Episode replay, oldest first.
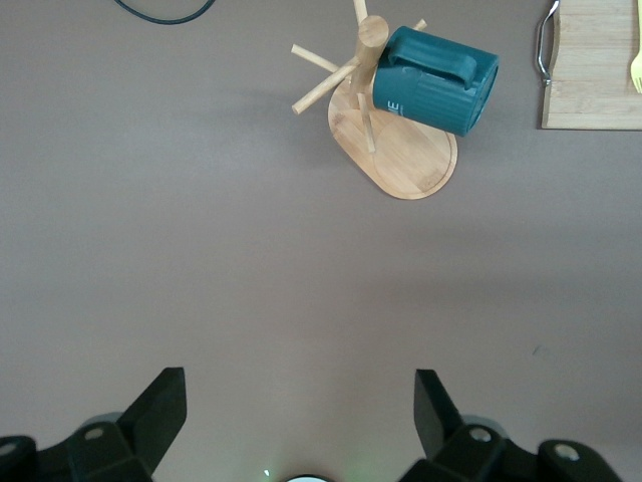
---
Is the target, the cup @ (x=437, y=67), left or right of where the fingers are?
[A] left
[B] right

[B]

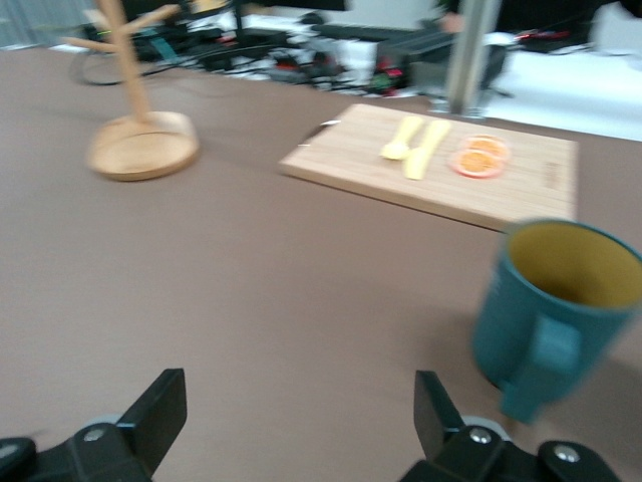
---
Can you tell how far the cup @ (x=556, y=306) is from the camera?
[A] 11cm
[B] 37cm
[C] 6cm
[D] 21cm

[D]

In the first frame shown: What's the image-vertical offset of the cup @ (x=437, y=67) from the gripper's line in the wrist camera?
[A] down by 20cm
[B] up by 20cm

[B]

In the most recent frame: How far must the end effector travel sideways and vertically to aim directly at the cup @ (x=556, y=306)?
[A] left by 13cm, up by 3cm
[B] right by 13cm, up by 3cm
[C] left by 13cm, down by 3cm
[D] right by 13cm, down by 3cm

[B]

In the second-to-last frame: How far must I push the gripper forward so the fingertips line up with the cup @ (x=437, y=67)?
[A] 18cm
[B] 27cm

[A]

